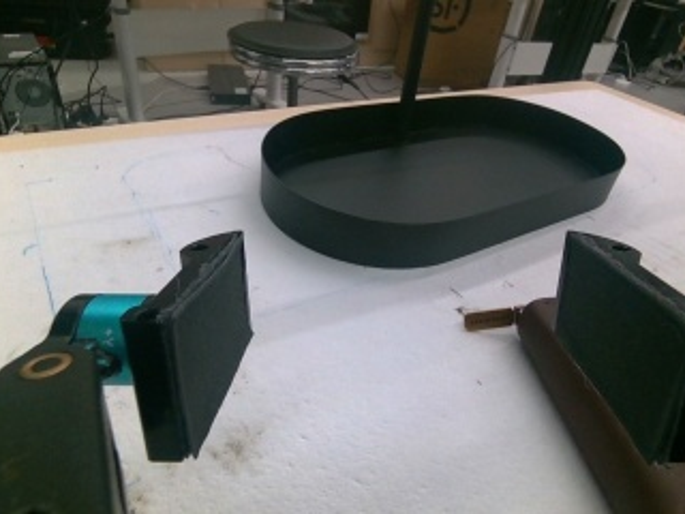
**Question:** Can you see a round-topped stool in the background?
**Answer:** Yes, there is a stool with a dark round seat behind the table.

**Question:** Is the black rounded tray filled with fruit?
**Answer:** No, no fruit in it.

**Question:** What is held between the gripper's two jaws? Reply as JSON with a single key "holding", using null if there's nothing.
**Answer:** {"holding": null}

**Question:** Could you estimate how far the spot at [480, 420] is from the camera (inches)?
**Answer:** approx. 7.3 inches

